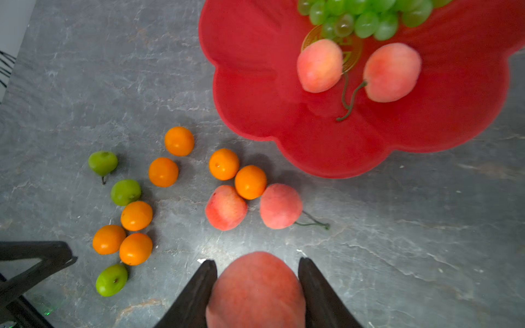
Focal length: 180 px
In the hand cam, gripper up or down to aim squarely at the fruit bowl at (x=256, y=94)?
Up, as the camera sees it.
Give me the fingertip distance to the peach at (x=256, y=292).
22mm.
